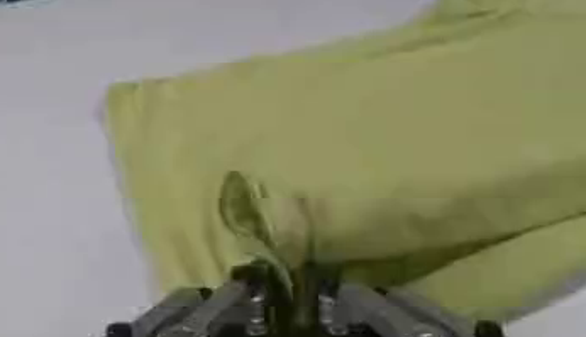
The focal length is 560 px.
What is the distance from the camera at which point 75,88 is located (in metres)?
0.441

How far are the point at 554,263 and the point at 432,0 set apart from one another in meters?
0.342

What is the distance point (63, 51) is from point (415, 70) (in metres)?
0.316

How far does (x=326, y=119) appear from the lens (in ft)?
1.223

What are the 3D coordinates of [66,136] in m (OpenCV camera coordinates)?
(-0.160, -0.023, 0.385)

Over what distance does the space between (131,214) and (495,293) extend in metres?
0.193

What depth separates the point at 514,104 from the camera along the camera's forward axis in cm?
37.1

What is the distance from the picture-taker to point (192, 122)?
0.378 metres

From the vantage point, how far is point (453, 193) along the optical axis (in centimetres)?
29.1

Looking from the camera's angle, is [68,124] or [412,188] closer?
[412,188]

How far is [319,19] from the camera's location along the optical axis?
52.2 centimetres

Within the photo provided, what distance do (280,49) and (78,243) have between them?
24.7cm

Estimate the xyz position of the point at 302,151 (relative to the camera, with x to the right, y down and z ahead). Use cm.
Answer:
(0.5, -1.1, 34.4)

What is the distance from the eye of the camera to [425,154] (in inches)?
13.16

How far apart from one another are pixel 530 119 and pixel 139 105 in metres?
0.261

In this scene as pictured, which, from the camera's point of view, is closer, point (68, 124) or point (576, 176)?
point (576, 176)

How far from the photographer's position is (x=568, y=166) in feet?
0.995

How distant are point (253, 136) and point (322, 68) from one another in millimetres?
99

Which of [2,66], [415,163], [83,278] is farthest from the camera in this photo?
[2,66]

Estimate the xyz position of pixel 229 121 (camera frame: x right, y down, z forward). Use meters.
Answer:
(-0.044, -0.032, 0.378)

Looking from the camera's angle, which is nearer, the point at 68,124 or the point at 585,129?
the point at 585,129

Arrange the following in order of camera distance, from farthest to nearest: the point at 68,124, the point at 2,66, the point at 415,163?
the point at 2,66 → the point at 68,124 → the point at 415,163

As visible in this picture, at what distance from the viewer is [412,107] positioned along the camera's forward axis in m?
0.376
